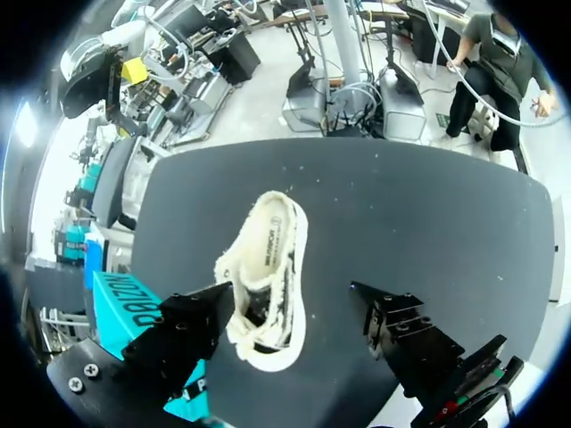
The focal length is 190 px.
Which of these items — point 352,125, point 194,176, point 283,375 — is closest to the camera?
point 283,375

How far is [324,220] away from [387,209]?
0.095 metres

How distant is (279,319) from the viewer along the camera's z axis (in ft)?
0.612

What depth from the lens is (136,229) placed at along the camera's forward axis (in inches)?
18.96

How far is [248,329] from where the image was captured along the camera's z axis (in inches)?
7.66

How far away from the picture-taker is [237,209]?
333mm

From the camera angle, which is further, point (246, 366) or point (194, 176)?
point (194, 176)

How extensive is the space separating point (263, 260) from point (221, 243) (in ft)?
0.368

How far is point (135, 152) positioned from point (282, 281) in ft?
4.105

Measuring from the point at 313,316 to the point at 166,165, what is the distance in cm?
57.8

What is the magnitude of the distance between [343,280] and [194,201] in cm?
34.4

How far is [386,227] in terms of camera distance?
23.9 cm

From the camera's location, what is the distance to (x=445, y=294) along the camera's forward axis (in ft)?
0.604

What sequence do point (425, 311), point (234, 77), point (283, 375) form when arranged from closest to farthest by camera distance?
point (425, 311), point (283, 375), point (234, 77)

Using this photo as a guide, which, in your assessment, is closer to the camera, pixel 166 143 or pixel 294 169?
pixel 294 169

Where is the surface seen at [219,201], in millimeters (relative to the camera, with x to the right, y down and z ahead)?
(-143, -37, 355)

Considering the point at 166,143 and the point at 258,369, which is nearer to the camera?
the point at 258,369

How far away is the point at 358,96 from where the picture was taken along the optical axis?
2.752 feet

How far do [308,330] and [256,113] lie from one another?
1.653 metres

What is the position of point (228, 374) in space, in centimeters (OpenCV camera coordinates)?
(-12.3, 30.7, 26.3)

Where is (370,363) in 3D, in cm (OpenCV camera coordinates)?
(11.6, 21.0, 19.8)

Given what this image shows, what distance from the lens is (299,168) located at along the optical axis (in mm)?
308

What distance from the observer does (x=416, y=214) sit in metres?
0.227
